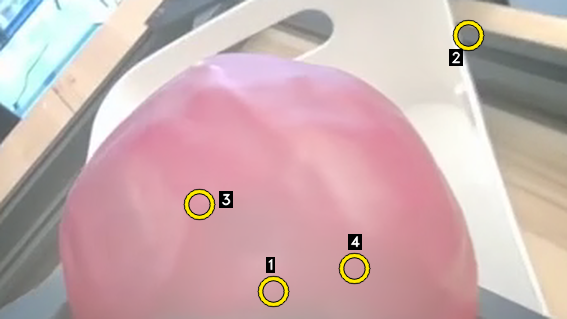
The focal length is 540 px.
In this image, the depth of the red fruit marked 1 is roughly 2.7 in.
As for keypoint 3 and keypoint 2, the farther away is keypoint 2.
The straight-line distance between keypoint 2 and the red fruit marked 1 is 7.2 in.
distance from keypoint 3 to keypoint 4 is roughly 0.8 in
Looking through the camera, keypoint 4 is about 2.7 in away.
